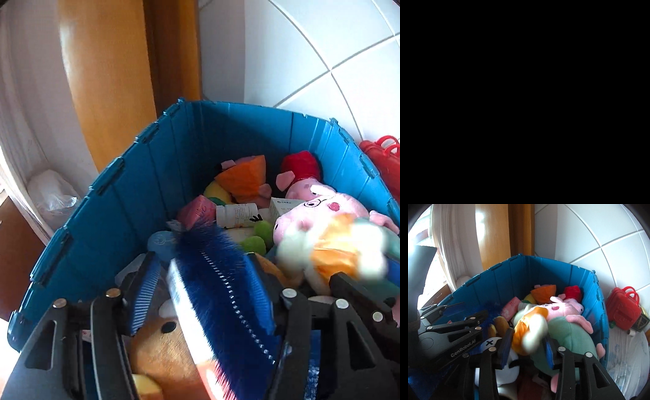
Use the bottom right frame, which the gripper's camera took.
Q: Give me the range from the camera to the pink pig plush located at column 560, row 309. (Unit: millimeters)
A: Depth: 176 mm.
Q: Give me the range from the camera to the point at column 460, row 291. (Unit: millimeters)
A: Depth: 229 mm.
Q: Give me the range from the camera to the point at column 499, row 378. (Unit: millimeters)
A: Depth: 87 mm.
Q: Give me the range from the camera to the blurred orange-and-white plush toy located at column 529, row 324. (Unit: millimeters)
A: Depth: 110 mm.
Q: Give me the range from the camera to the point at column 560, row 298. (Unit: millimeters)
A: Depth: 398 mm.
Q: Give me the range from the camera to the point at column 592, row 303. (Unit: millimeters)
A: Depth: 233 mm.
